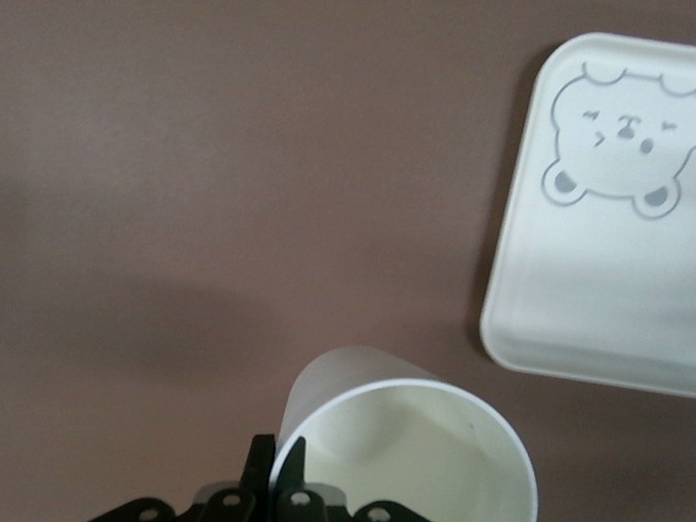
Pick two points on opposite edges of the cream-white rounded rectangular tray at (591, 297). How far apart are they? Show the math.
Real size: about 22.4 cm
Opposite edges: (585, 380), (635, 39)
Apparent size = sqrt((635 - 585)^2 + (380 - 39)^2) = 345 px
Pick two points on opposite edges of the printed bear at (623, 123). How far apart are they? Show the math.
Real size: about 7.8 cm
Opposite edges: (612, 197), (632, 73)
Apparent size = sqrt((632 - 612)^2 + (197 - 73)^2) = 126 px
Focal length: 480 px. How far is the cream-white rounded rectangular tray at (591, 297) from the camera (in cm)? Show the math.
Distance from the camera = focal length * real size / apparent size = 480 * 22.4 / 345 = 31.2 cm
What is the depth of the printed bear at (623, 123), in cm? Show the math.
Distance from the camera = focal length * real size / apparent size = 480 * 7.8 / 126 = 29.7 cm
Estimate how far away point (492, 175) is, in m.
0.322
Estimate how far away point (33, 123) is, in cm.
32.7
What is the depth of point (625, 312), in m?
0.335
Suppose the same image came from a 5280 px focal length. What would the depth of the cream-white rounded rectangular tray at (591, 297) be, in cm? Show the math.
Distance from the camera = focal length * real size / apparent size = 5280 * 22.4 / 345 = 342.8 cm
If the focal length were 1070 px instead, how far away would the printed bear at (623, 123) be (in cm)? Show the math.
Distance from the camera = focal length * real size / apparent size = 1070 * 7.8 / 126 = 66.2 cm
